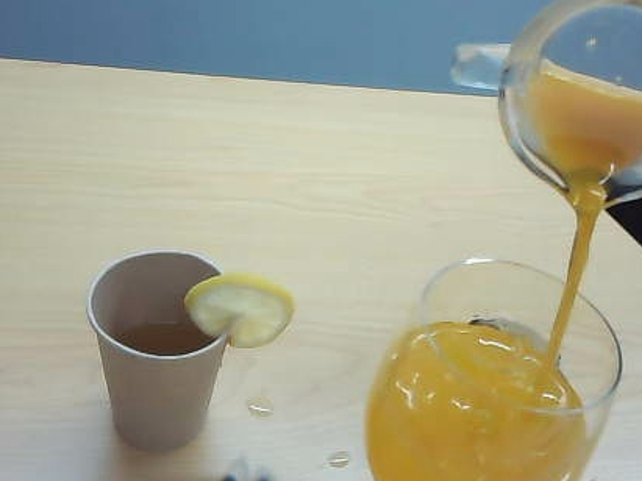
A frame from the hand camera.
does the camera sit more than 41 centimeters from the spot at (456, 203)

yes

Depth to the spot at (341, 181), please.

61.6 centimeters

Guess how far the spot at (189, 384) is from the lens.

35.4 centimeters

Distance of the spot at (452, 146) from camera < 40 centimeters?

no

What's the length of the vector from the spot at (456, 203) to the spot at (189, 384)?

33.8 centimeters

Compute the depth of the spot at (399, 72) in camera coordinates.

75.1 centimeters

